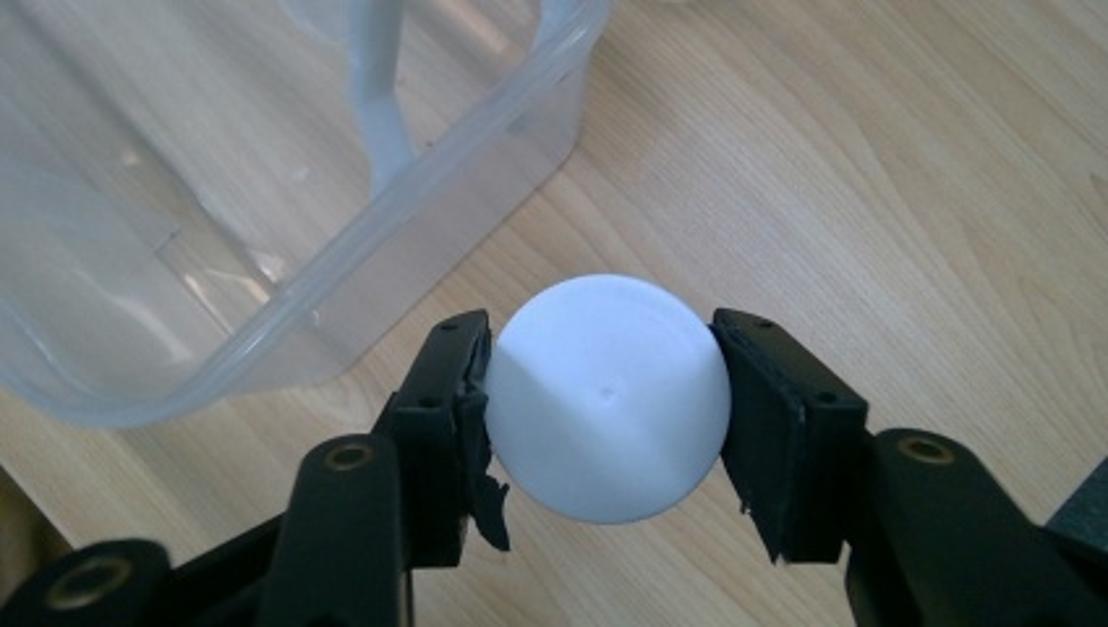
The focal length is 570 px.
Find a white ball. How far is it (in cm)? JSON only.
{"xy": [604, 380], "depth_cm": 8.6}
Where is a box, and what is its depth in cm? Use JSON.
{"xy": [226, 246], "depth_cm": 23.6}
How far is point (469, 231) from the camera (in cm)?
21.6
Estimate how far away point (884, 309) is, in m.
0.235
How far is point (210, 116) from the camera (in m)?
0.241
